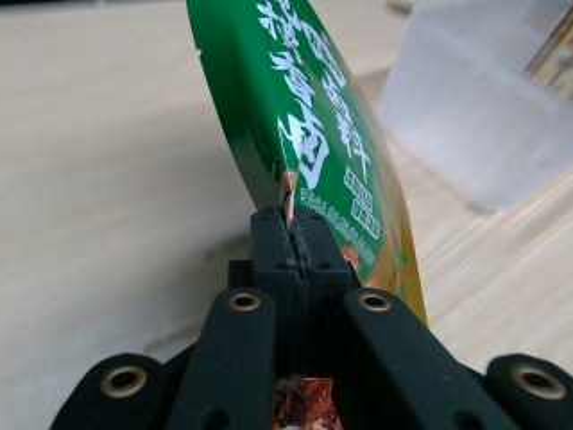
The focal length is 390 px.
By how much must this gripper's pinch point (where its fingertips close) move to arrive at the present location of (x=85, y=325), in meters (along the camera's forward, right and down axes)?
(0.067, -0.097, 0.046)

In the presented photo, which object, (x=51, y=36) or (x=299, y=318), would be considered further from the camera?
(x=51, y=36)

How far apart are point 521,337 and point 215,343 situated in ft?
0.792

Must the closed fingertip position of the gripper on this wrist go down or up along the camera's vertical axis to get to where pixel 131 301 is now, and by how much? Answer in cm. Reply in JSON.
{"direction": "down", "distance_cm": 3.7}

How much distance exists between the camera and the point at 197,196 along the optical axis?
0.249m

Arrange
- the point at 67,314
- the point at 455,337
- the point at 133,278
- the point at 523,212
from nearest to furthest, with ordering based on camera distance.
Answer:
the point at 67,314 < the point at 133,278 < the point at 455,337 < the point at 523,212

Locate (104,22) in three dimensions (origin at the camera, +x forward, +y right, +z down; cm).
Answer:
(35.7, -17.5, -18.5)

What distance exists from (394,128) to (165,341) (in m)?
0.242

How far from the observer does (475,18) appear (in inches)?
13.68

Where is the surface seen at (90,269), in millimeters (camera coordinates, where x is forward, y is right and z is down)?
(199, -105, 29)

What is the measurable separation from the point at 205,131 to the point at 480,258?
0.214 meters

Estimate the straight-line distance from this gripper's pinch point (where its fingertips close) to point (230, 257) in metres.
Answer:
0.118

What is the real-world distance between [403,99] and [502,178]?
3.56 inches

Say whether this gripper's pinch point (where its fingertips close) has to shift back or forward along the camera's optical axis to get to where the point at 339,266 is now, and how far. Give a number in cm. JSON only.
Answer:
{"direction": "back", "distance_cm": 3.3}

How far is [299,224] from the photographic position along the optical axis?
0.100 metres

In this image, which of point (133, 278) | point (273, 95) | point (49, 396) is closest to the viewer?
point (273, 95)

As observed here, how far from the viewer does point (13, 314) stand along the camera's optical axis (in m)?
0.175

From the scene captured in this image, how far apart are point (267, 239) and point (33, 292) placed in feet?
0.518

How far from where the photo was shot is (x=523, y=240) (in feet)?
0.973

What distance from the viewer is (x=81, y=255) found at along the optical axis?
0.203 m

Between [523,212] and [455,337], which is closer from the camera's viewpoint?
[455,337]

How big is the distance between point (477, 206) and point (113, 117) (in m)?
0.279

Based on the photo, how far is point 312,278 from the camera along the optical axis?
7.9 centimetres

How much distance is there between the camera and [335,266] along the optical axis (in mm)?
81

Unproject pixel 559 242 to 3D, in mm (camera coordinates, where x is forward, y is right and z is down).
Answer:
(304, 200, 20)

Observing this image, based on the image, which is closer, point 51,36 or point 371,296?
point 371,296

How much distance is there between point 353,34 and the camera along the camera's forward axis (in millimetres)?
455
